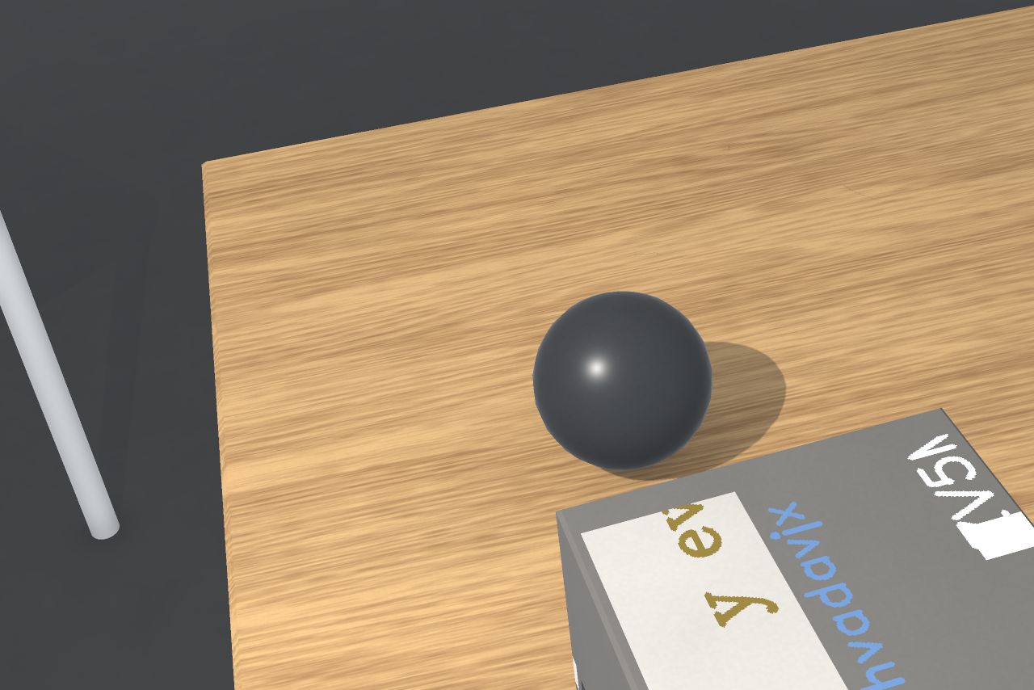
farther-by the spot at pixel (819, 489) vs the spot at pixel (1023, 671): 32 millimeters
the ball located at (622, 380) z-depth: 333 millimeters
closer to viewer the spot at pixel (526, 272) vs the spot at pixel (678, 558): the spot at pixel (678, 558)
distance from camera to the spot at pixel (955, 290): 403 millimeters
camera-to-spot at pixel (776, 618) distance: 224 millimeters
